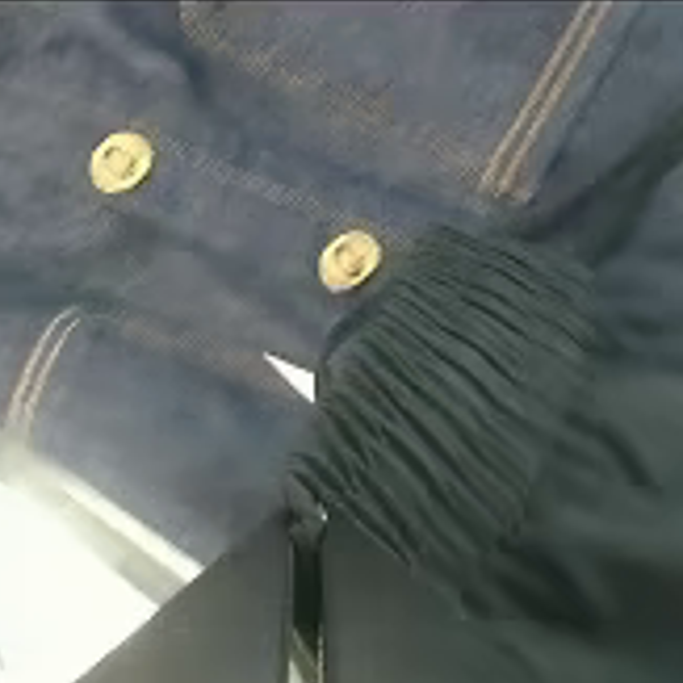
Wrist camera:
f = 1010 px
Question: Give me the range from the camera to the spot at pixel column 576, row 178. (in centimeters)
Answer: 36.2 centimeters from the camera.

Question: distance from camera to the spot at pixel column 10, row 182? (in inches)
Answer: Its depth is about 15.4 inches.

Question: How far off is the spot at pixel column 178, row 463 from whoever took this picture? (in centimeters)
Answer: Estimated at 36.1 centimeters.

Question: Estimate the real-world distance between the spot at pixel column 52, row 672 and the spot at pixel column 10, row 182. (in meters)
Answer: Estimated: 0.203 meters.

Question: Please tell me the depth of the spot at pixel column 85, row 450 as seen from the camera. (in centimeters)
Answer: The spot at pixel column 85, row 450 sits about 35.8 centimeters away.

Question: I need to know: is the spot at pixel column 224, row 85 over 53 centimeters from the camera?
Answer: No

